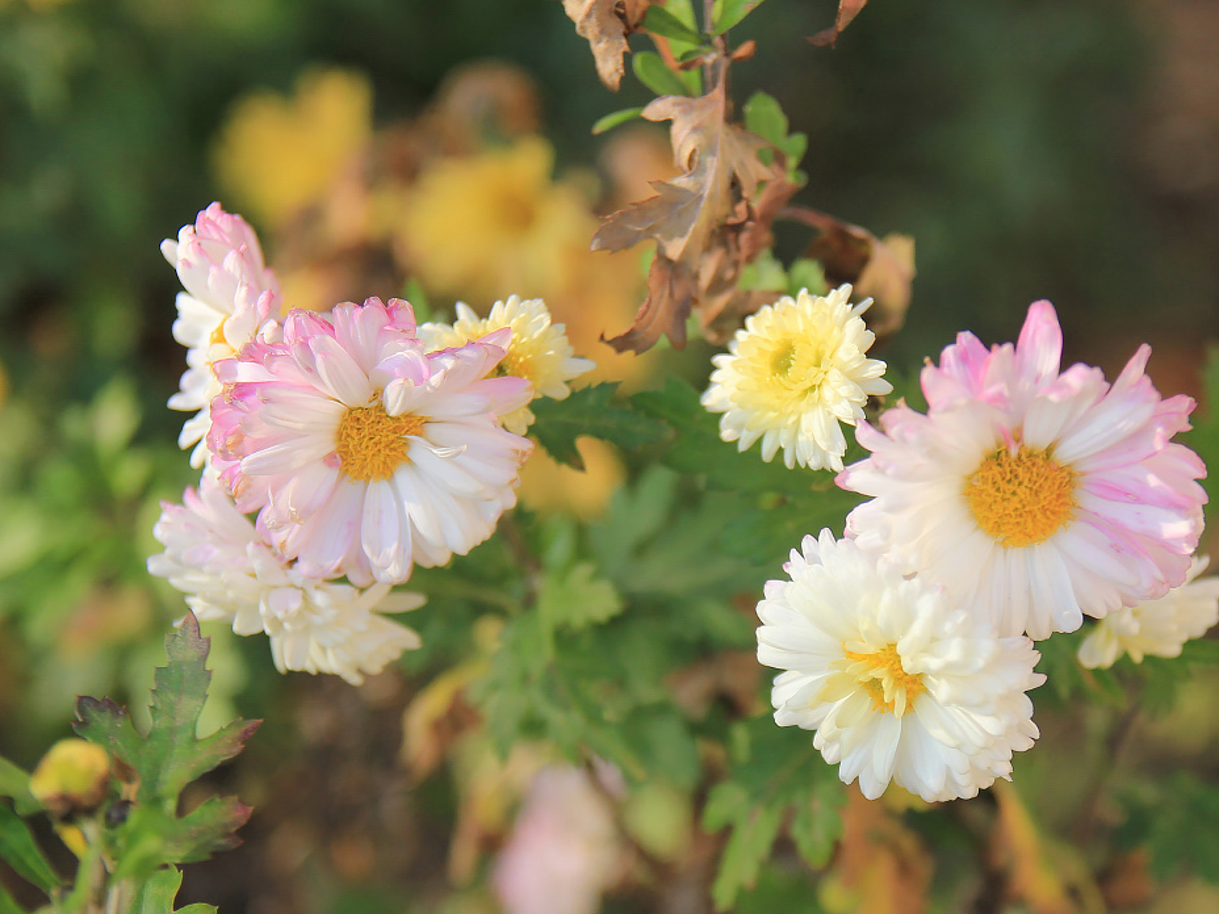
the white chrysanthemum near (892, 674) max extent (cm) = 4
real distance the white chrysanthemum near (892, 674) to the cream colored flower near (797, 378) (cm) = 5
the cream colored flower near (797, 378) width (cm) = 3
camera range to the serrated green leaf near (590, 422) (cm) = 25
